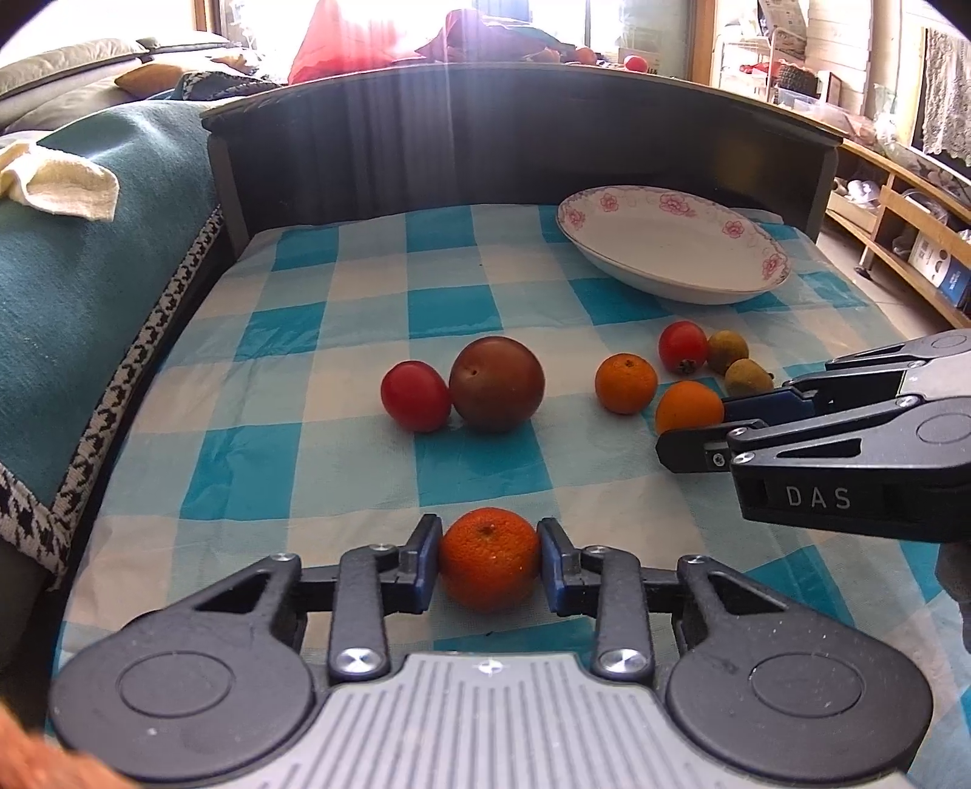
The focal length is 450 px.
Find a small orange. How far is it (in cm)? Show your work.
Location: (490, 549)
Opposite edges: (489, 507), (489, 612)
Size in the image = 612 - 507 = 105 px
Physical size: about 3.3 cm
Distance from the camera = focal length * physical size / size in the image = 450 * 3.3 / 105 = 14.1 cm
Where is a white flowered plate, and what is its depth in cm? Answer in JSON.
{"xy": [672, 244], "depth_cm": 32.6}
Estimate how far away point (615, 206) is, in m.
0.351
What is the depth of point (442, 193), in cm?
35.5
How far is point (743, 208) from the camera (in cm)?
38.7
